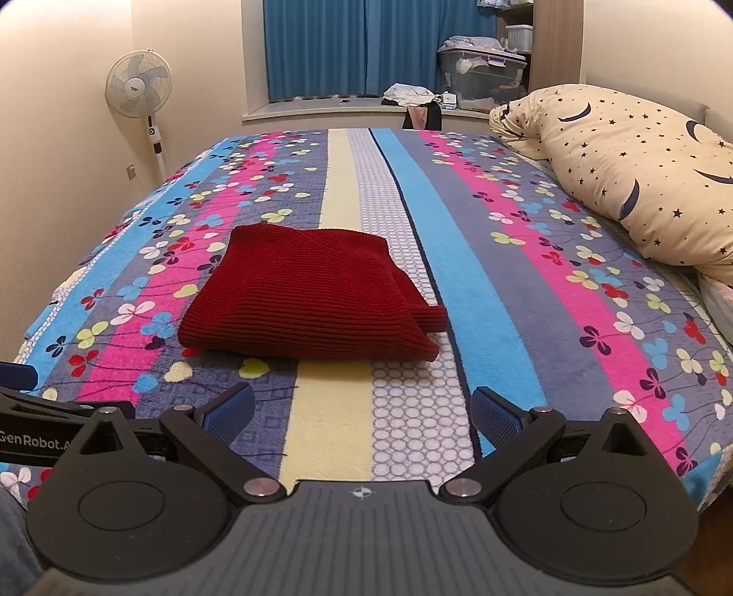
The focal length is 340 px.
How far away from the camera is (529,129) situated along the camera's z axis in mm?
1227

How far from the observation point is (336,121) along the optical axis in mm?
1968

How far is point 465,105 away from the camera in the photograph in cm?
199.6

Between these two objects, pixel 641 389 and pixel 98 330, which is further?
pixel 98 330

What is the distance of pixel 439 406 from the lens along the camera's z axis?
0.377 meters

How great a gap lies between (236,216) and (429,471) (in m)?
0.712

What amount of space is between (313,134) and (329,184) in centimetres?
72.8

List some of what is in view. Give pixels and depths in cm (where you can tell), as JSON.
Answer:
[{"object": "cream duvet", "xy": [641, 173], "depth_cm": 60.8}, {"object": "pedestal fan", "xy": [138, 91], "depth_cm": 135.9}, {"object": "clear storage bin", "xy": [480, 74]}]

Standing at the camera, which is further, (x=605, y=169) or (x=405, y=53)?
(x=405, y=53)

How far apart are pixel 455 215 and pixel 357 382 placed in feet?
1.778

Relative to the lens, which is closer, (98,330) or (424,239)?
(98,330)

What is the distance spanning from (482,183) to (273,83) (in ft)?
7.178

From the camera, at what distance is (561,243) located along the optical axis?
2.336ft

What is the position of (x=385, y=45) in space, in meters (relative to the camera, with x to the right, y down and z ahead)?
(0.179, -2.018, 2.081)

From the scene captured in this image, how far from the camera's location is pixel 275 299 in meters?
0.397

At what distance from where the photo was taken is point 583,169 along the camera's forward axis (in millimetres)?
831

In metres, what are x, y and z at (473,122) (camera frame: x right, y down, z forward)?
(0.731, -1.222, 1.962)

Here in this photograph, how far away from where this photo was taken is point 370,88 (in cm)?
230.3
